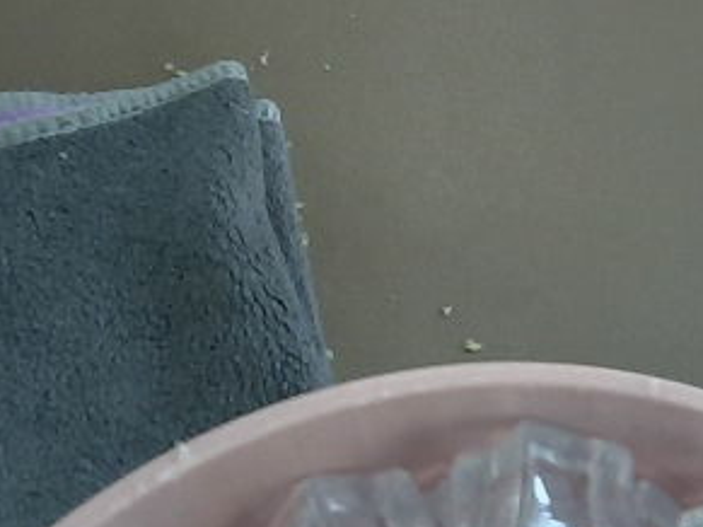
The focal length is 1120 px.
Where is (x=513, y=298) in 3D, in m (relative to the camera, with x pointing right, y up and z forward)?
(0.039, -0.009, 0.269)

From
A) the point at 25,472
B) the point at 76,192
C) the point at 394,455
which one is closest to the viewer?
the point at 394,455

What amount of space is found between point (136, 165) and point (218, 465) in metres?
0.12

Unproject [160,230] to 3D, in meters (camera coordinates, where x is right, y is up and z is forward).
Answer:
(-0.043, 0.007, 0.253)

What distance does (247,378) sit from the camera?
0.24 m

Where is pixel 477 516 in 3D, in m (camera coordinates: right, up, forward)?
(0.020, -0.040, 0.174)

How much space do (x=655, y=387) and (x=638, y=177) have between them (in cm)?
13.0

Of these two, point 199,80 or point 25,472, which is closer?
point 25,472

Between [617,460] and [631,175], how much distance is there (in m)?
0.13

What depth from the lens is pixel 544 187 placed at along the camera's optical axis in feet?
0.92

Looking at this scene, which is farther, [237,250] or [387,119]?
[387,119]

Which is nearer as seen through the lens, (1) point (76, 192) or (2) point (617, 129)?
(1) point (76, 192)

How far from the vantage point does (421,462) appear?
0.592 feet

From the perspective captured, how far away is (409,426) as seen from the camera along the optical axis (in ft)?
0.56

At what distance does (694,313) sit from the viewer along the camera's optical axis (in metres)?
0.27

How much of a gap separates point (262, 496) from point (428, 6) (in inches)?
6.32

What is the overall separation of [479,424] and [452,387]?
0.01 m

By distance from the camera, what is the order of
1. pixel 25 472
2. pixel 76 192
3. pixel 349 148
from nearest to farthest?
pixel 25 472 < pixel 76 192 < pixel 349 148

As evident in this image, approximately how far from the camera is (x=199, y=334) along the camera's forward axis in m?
0.24

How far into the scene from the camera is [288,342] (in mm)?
243

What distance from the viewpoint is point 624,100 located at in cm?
29.0

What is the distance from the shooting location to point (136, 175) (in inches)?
10.22

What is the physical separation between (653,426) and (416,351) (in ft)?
0.32
